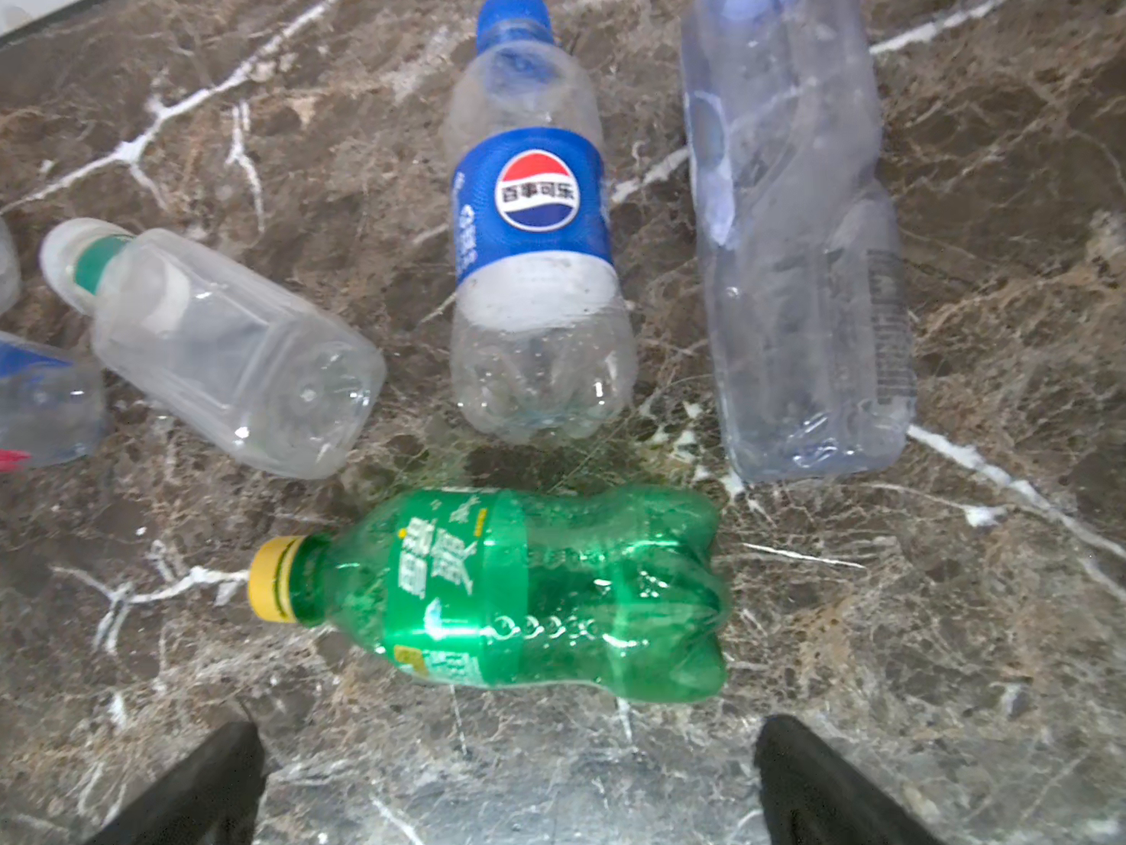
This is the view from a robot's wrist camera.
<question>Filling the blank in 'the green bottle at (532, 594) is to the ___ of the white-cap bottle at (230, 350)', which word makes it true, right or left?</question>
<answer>right</answer>
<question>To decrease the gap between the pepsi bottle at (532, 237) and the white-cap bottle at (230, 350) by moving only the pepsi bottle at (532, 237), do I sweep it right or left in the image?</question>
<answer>left</answer>
